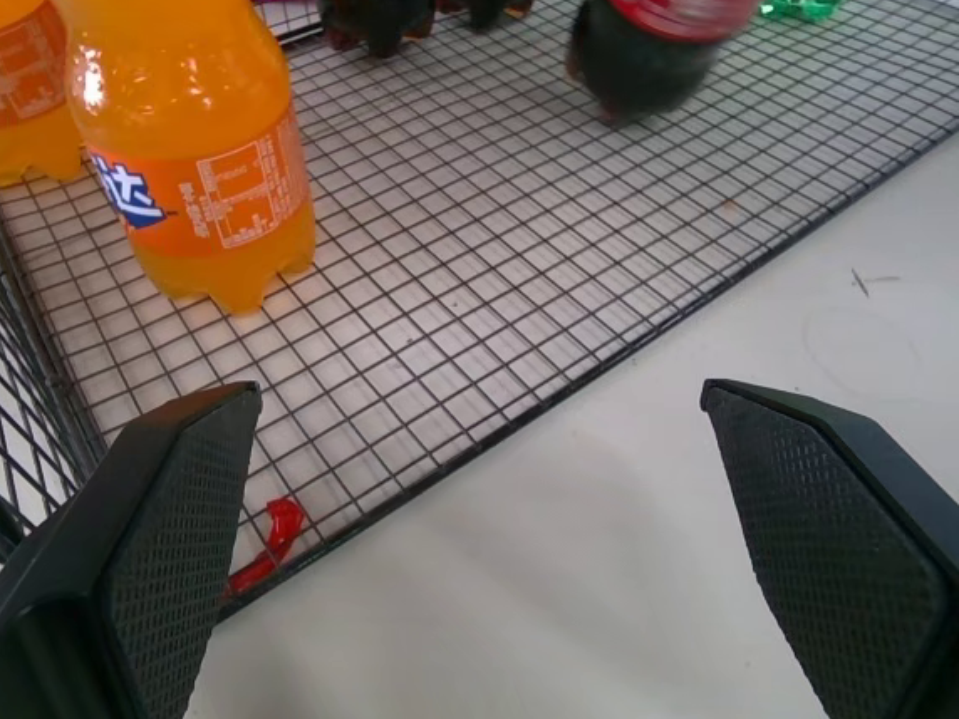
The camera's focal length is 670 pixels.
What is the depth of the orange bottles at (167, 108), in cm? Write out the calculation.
Physical span ≈ 6.0 cm
Edges: (83, 140), (285, 64)
Span in the image = sqrt((285 - 83)^2 + (140 - 64)^2) = 216 px
Depth = focal length * physical span / span in the image = 670 * 6.0 / 216 = 18.6 cm
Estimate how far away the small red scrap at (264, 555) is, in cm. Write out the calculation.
Physical span ≈ 2.6 cm
Edges: (248, 589), (293, 500)
Span in the image = sqrt((293 - 248)^2 + (589 - 500)^2) = 100 px
Depth = focal length * physical span / span in the image = 670 * 2.6 / 100 = 17.4 cm
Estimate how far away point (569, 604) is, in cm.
16.5
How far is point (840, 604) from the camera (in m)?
0.071
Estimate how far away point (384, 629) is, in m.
0.163
